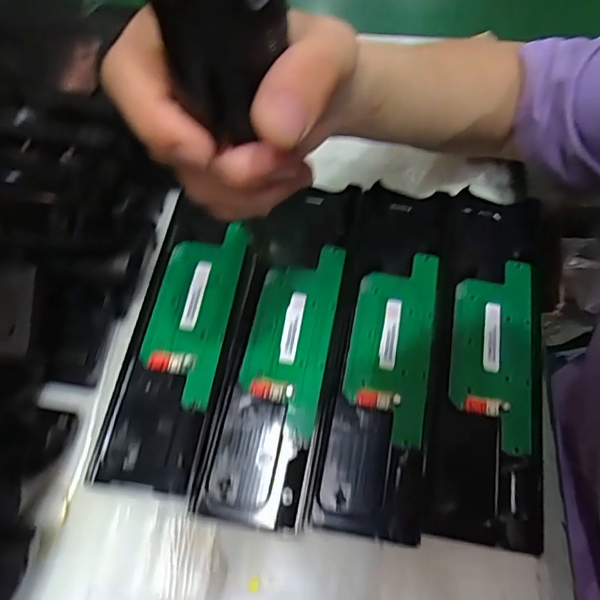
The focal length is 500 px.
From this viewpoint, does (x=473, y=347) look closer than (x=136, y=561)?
No

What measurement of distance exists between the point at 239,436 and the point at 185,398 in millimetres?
43

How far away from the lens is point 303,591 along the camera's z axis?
29.2 centimetres

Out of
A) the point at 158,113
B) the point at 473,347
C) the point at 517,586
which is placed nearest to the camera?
the point at 158,113

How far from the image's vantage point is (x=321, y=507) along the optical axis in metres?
0.307

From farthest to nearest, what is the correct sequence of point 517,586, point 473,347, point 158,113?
1. point 473,347
2. point 517,586
3. point 158,113

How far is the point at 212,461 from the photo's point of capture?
32.3 cm

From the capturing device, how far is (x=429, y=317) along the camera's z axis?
0.343 m

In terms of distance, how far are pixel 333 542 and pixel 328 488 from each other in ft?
0.098

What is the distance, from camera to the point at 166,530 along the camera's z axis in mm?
308

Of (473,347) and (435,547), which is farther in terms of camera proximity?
(473,347)

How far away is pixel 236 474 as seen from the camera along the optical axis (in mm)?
320

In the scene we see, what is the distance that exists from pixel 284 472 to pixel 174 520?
0.230ft

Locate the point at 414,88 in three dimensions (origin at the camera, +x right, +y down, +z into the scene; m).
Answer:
(0.064, -0.118, 0.273)

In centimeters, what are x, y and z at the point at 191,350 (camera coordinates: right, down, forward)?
(-7.3, 3.4, 34.8)

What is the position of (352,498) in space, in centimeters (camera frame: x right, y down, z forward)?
(3.3, 12.1, 30.6)

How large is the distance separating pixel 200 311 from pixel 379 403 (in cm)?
13.9

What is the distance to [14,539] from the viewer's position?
28.2 cm

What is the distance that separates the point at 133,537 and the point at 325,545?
11.5 cm

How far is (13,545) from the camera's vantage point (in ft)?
0.919

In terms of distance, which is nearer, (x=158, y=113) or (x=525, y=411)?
(x=158, y=113)

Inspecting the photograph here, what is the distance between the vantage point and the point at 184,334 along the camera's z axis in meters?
0.351

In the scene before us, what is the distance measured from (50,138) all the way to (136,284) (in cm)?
11.0
